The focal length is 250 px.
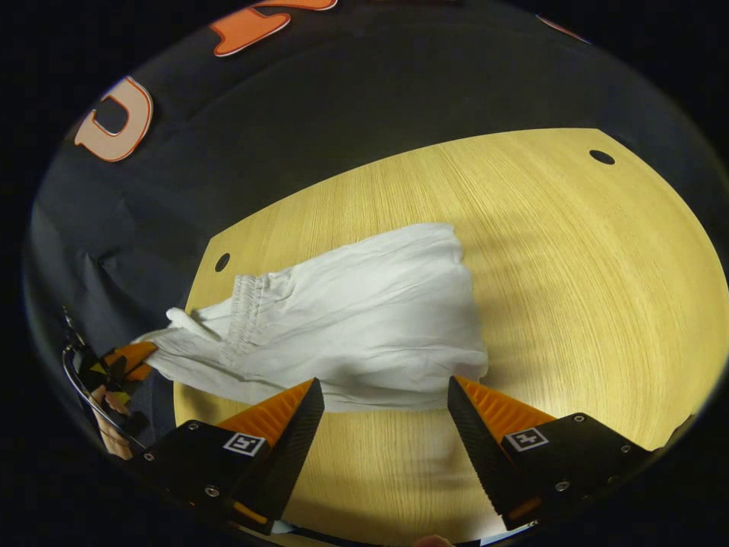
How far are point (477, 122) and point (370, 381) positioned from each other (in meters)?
0.516

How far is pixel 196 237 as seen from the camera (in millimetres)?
567

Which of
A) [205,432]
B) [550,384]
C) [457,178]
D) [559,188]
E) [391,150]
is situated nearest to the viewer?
[205,432]

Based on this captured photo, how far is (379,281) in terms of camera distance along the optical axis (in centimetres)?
25.3

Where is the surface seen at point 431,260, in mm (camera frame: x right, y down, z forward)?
(70, -15, 246)

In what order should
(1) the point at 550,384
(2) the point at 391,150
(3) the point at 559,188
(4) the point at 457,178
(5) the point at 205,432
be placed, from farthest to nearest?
(2) the point at 391,150, (4) the point at 457,178, (3) the point at 559,188, (1) the point at 550,384, (5) the point at 205,432

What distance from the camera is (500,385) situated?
17.9 cm

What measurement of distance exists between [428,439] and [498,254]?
242 mm

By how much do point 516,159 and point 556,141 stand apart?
0.136 metres

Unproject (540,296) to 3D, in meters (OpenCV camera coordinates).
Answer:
(0.182, 0.026, 0.203)

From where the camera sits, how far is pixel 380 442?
196 millimetres

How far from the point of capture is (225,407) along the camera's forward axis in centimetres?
28.8

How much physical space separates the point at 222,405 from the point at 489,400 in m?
0.394

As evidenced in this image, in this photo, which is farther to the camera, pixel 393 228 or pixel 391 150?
pixel 391 150

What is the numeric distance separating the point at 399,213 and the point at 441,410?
0.298 meters

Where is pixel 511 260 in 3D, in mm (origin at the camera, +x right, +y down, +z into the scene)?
(166, -17, 239)

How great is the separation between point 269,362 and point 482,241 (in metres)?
0.299

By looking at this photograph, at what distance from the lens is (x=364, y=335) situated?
0.212 m

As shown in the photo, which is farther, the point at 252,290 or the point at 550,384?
the point at 252,290

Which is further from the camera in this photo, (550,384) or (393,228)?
(393,228)

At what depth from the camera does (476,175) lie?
0.329 m

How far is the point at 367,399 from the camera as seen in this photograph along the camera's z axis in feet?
0.660

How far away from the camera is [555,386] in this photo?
15.1 centimetres
